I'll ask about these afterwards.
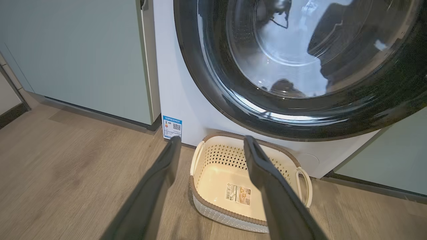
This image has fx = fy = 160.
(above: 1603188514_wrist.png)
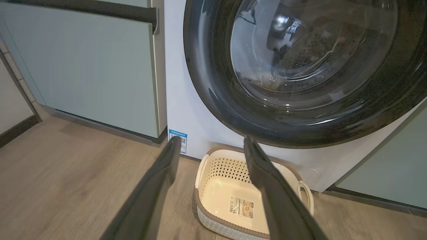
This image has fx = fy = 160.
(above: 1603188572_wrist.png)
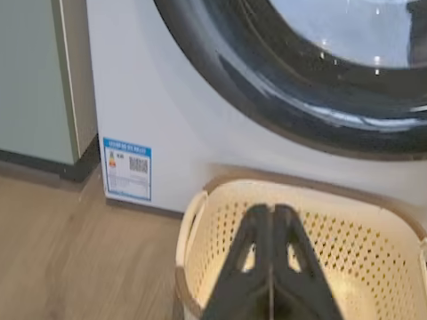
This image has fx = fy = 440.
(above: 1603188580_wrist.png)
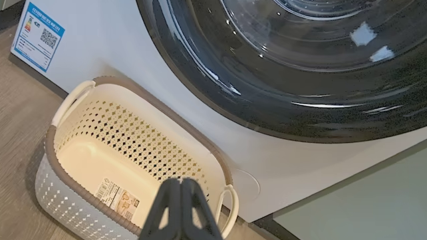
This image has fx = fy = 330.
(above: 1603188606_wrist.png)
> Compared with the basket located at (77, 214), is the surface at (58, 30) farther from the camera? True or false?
true
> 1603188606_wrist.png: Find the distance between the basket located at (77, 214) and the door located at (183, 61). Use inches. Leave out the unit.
10.2
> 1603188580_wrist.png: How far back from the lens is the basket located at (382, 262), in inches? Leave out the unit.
23.0
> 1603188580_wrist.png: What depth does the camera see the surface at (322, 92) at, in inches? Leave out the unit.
18.1
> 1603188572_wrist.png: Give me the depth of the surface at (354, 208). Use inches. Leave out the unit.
23.0
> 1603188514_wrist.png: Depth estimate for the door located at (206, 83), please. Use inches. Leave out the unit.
15.3
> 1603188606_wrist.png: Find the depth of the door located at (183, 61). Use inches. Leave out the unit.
18.4
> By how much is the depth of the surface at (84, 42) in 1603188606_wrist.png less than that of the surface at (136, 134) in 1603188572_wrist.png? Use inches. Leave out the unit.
5.2
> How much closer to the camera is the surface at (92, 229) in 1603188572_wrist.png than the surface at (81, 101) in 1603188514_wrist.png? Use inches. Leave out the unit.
5.7
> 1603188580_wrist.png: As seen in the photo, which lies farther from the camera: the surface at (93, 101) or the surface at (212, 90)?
surface at (93, 101)
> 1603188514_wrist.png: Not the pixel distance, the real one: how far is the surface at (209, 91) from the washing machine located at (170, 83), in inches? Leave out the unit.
4.8
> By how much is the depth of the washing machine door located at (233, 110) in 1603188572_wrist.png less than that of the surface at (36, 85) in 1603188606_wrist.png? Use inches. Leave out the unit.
7.2
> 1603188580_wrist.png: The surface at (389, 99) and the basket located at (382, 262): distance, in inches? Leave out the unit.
10.0
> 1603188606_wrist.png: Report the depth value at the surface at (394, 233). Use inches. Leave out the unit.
25.6
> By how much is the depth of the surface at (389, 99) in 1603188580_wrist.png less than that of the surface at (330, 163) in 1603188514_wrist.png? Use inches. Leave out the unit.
2.7
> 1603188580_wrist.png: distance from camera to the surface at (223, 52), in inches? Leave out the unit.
17.8
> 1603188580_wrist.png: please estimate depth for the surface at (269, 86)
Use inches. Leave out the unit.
18.3
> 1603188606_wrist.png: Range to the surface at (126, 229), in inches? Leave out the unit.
15.5
